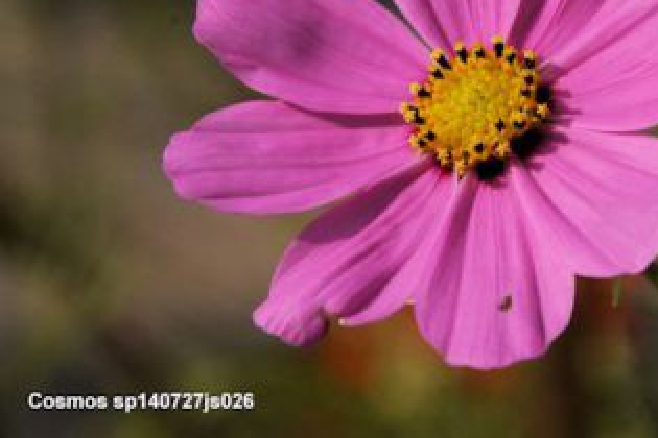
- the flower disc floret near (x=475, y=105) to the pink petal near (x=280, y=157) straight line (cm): 3
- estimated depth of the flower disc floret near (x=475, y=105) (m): 0.29
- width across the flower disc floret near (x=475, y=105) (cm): 2
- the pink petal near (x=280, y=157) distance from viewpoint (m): 0.27
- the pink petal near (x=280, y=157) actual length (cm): 3
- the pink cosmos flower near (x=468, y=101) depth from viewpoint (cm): 29
